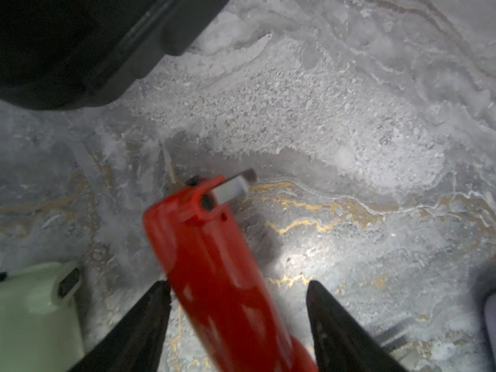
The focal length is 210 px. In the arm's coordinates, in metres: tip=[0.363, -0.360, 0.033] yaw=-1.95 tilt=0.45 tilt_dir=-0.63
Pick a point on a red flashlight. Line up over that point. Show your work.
Red flashlight: at (218, 273)
Where the gripper would land: (238, 293)
Gap right in the image: about -0.009 m
Gap up in the image: about 0.018 m
Image right, in the arm's axes = (cos(yaw), sin(yaw)) = (cos(-1.95), sin(-1.95)) = (-0.370, -0.929)
Image up, in the arm's axes = (-sin(yaw), cos(yaw)) = (0.929, -0.370)
Move = gap right * image right + gap up * image up = -0.009 * (-0.370, -0.929) + 0.018 * (0.929, -0.370) = (0.020, 0.002) m
Target = tip + move = (0.363, -0.360) + (0.020, 0.002) = (0.383, -0.358) m
Length of the move = sqrt(0.020^2 + 0.002^2) = 0.02010 m
Lined up before the move (within 0.02 m)? 0.02010 >= 0.02, so no
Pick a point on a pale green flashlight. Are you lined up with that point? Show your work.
Pale green flashlight: at (9, 316)
Where the gripper would land: (238, 293)
Gap right in the image: about -0.086 m
Gap up in the image: about 0.003 m
Image right, in the arm's axes = (cos(yaw), sin(yaw)) = (cos(-1.95), sin(-1.95)) = (-0.370, -0.929)
Image up, in the arm's axes = (-sin(yaw), cos(yaw)) = (0.929, -0.370)
Move = gap right * image right + gap up * image up = -0.086 * (-0.370, -0.929) + 0.003 * (0.929, -0.370) = (0.035, 0.079) m
Target = tip + move = (0.363, -0.360) + (0.035, 0.079) = (0.398, -0.281) m
Length of the move = sqrt(0.035^2 + 0.079^2) = 0.086 m
Lined up (within 0.02 m)? 0.086 >= 0.02, so no
